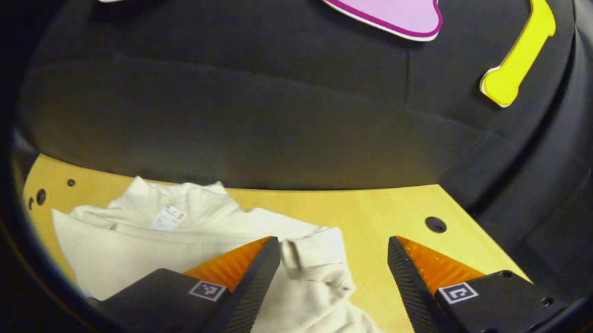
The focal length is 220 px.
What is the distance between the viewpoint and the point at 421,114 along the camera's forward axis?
9.87 inches

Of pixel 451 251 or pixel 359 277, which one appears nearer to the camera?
pixel 359 277

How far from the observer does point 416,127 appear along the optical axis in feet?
0.888

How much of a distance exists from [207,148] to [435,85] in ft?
0.993

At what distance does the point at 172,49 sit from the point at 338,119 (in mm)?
201

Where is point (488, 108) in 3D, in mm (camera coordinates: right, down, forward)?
(326, -108, 252)

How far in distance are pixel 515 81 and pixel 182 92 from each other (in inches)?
19.08

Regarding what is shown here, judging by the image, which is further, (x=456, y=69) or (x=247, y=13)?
(x=456, y=69)

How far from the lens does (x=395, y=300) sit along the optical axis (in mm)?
231

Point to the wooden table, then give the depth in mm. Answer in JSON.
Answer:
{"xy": [378, 211], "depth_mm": 381}

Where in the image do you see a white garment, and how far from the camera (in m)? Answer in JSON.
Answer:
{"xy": [202, 239], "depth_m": 0.277}

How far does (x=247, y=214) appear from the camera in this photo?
32.3cm

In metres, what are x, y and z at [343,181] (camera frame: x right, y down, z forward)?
(0.082, 0.031, 0.376)

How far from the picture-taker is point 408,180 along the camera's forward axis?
415 millimetres

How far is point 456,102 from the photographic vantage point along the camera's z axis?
0.238 meters

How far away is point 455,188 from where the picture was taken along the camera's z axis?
19.45 inches

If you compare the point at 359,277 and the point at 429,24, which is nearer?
the point at 429,24

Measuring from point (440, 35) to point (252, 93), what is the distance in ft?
0.706

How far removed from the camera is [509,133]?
32.4cm
